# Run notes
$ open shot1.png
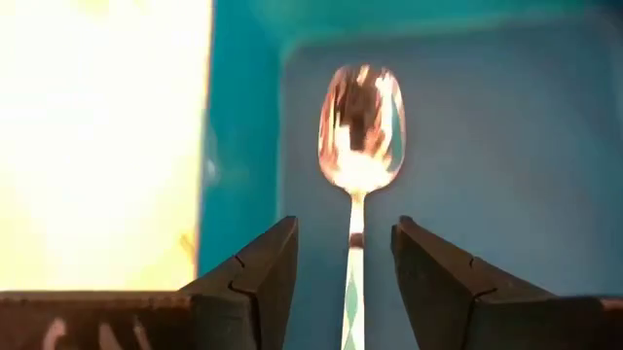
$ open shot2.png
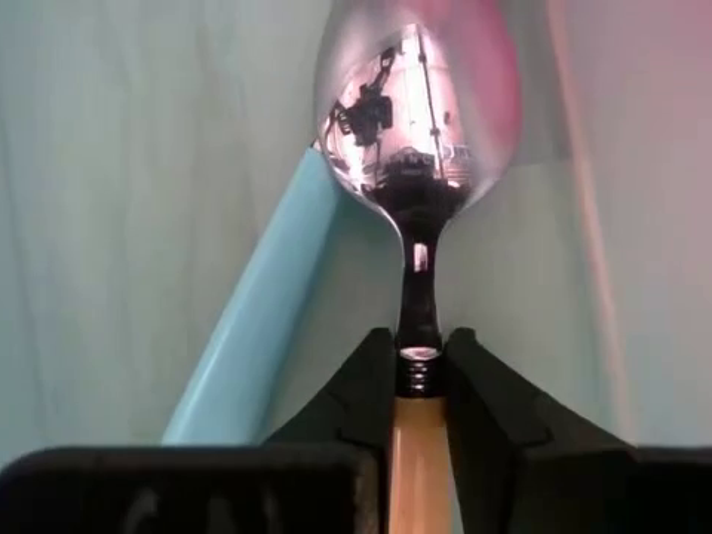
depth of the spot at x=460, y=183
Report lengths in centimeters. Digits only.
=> 9.6
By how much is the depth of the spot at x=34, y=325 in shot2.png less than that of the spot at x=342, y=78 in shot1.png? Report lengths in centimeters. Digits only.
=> 4.1
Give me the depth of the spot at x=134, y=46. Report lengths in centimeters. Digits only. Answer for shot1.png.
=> 20.2
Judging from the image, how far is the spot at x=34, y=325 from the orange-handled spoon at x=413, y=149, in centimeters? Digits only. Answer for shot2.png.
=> 8.8
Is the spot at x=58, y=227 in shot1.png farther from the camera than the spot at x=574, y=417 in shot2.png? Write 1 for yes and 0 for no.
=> 1
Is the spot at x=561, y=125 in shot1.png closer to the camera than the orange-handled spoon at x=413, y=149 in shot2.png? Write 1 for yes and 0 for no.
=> 0
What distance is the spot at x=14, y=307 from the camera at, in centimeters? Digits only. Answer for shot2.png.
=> 10.4
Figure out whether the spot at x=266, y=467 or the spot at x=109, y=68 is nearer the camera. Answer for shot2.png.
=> spot at x=266, y=467
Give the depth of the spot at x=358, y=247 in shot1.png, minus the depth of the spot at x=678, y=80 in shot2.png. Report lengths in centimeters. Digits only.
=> 5.2
